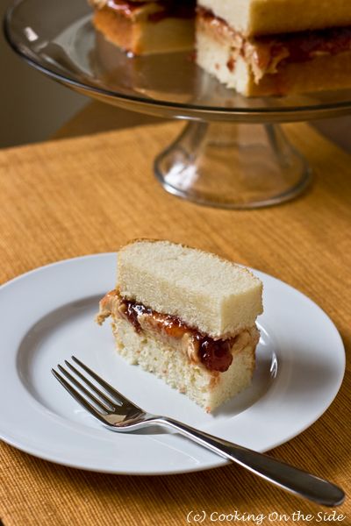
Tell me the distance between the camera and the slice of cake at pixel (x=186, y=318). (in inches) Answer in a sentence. Its depth is about 27.4 in.
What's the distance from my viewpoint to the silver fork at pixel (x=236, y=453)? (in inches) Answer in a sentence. It's 24.8 in away.
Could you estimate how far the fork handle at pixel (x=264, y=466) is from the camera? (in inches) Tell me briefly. About 24.6 in.
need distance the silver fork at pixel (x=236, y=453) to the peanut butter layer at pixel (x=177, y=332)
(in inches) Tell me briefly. Approximately 3.7 in.
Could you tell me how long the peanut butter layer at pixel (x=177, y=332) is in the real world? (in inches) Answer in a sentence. I'd say 3.5 in.
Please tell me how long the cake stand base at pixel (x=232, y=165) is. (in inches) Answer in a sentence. I'd guess 4.8 in.
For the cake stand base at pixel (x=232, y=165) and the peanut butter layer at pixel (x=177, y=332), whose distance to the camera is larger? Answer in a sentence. The cake stand base is the farther one.
